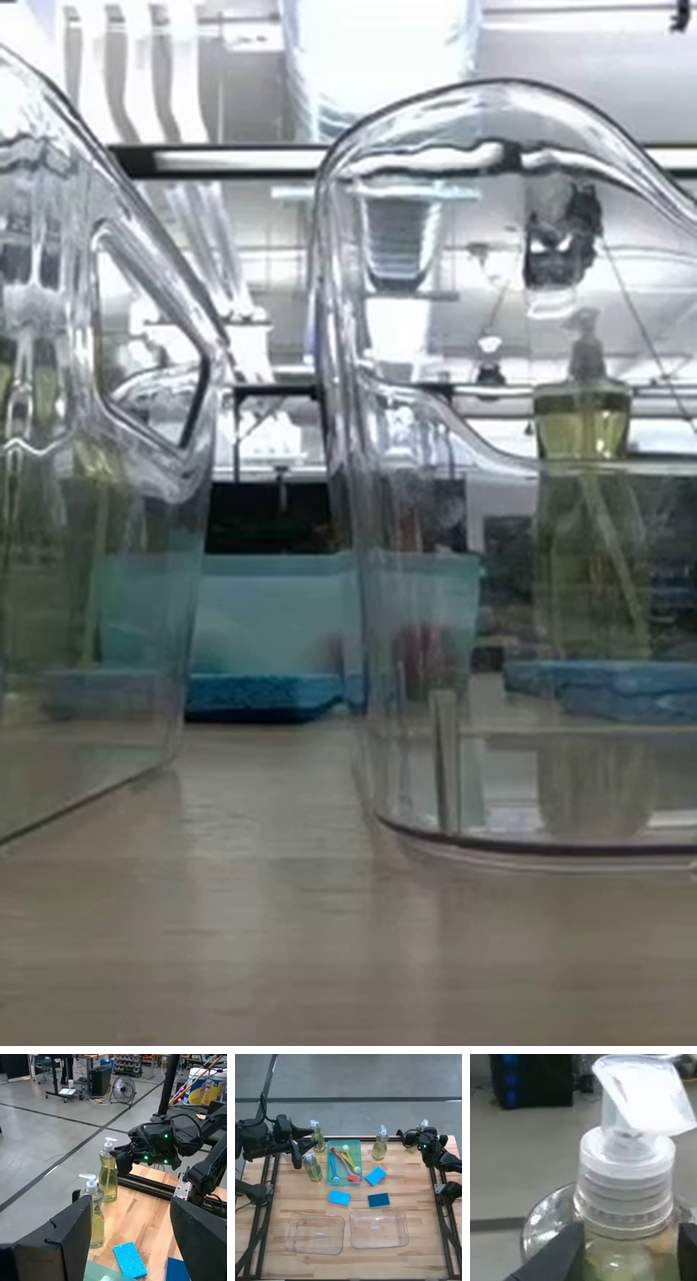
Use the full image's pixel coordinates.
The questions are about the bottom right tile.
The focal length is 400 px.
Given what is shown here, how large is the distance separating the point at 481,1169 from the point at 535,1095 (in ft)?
2.272

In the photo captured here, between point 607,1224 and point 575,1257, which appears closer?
point 575,1257

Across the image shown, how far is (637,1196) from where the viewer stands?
0.100 meters

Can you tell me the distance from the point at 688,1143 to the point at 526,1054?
105.3 centimetres

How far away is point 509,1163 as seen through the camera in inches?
80.26

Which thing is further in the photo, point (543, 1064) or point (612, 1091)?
point (543, 1064)

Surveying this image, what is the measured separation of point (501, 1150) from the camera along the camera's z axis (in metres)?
2.139

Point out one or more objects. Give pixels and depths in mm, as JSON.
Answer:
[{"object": "soap bottle", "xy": [627, 1264], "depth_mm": 106}]

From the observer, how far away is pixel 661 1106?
0.307ft

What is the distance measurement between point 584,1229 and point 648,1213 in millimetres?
17

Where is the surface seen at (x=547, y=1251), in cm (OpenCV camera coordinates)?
(-0.8, 1.8, 8.5)

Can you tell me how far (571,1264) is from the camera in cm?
7.9

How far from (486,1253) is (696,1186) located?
3.208 feet

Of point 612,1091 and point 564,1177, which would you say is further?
point 564,1177

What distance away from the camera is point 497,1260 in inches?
59.24

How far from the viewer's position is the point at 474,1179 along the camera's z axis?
6.340 ft

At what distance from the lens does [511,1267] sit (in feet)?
4.821

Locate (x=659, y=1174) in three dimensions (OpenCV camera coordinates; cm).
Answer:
(1.9, 0.2, 9.9)
